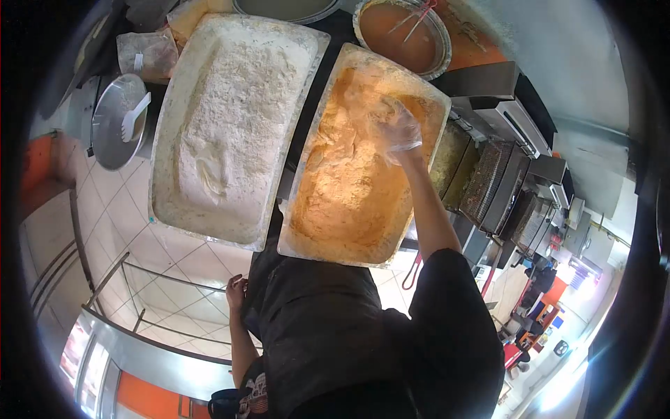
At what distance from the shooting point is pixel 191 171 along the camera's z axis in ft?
1.41

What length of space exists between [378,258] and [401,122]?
37.8 centimetres

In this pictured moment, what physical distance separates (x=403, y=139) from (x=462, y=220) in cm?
62.5

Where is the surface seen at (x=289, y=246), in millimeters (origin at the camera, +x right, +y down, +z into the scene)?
(-136, 68, 505)

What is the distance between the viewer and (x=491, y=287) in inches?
103.39

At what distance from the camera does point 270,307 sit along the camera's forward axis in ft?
1.41

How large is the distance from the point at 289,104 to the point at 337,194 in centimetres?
28.5

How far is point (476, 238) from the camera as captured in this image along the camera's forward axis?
0.86 m

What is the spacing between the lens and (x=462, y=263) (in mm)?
340

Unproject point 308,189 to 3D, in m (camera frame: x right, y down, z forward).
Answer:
(-0.104, -0.079, 0.581)

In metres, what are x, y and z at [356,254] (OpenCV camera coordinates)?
(0.029, 0.102, 0.604)

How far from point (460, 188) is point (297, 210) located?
666 mm

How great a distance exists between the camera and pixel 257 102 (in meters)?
0.44

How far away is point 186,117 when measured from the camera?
0.38 metres

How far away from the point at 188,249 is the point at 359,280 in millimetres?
1357

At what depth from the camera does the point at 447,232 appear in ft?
1.31

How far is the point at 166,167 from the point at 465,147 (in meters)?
0.99

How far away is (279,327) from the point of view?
35.2 cm
